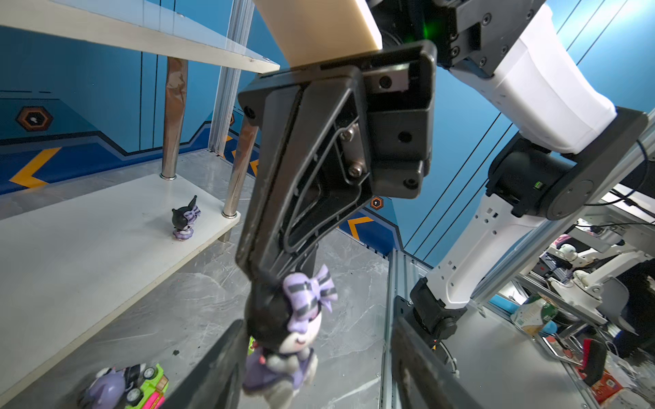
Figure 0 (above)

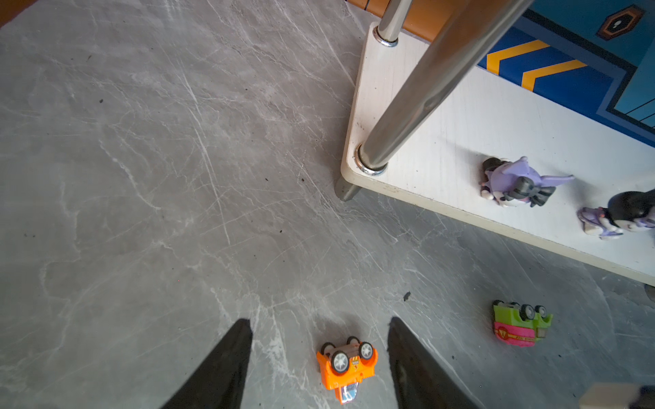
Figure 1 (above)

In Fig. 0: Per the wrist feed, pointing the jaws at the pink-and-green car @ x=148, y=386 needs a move down.
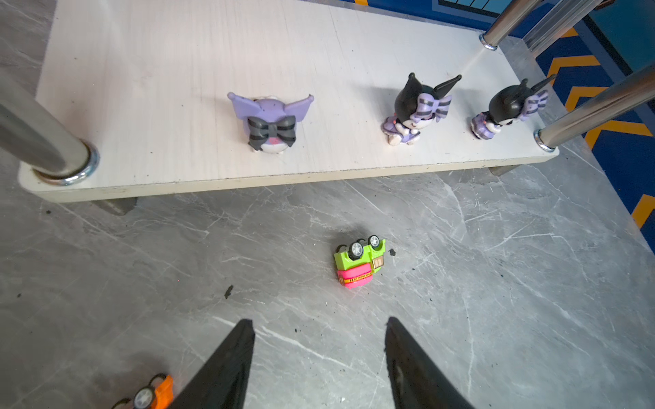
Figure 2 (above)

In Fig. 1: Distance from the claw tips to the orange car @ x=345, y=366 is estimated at 4 inches.
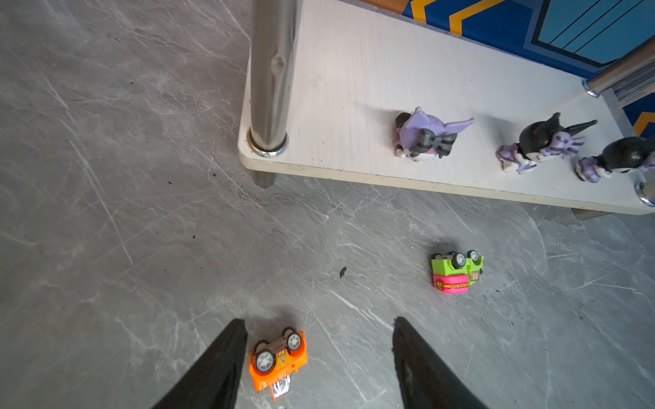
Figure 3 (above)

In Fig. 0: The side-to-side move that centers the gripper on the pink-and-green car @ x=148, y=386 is 8 inches to the left.
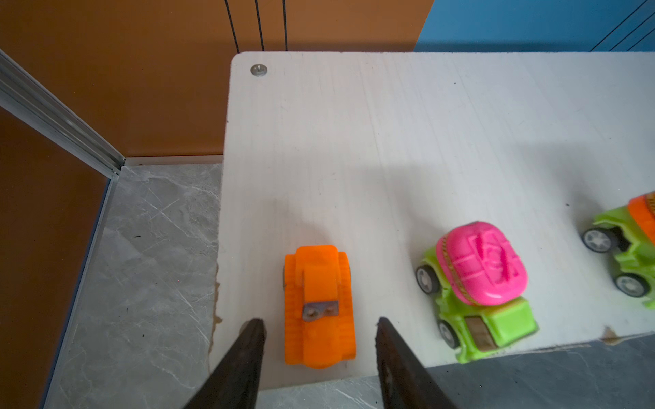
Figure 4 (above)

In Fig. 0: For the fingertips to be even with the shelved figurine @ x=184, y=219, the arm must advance 10 inches.
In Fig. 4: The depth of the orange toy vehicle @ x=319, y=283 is 3 inches.
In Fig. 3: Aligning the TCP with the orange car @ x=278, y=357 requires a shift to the left.
